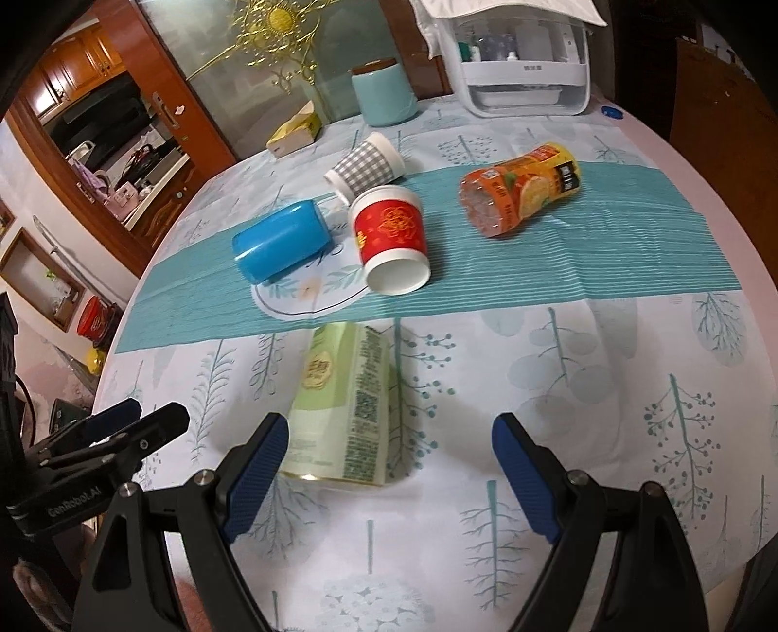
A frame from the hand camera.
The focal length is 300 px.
direction to move the blue cup at (292,233) to reach the orange juice bottle, left or right: right
the depth move for the teal canister to reach the red paper cup at (387,214), relative to the camera, is closer
the on-screen vertical direction for getting the teal canister to the red paper cup at (387,214) is down
In the camera's frame, moving the orange juice bottle at (498,196) to where the red paper cup at (387,214) is takes 9 cm to the left, 2 cm down and 1 cm forward.
Considering only the image's vertical axis, the way the teal canister lies from the blue cup at (292,233) is up.
